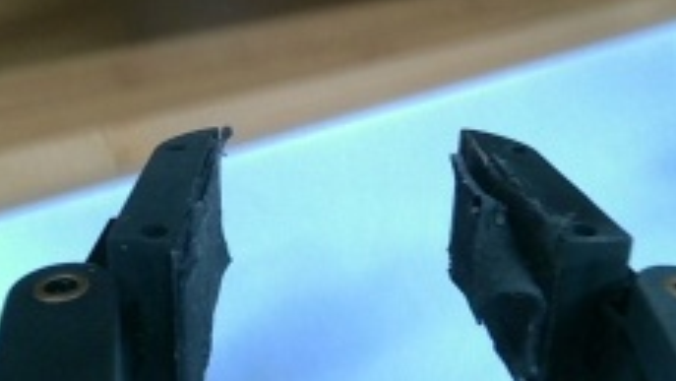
* **depth to the spot at column 479, row 187:** 100 millimeters
* **the spot at column 163, row 25 depth:** 287 millimeters
* **real distance the spot at column 479, row 187 to the spot at column 270, row 116:** 171 millimeters
* **the spot at column 423, row 208–the spot at column 264, row 101 distance:** 78 millimeters
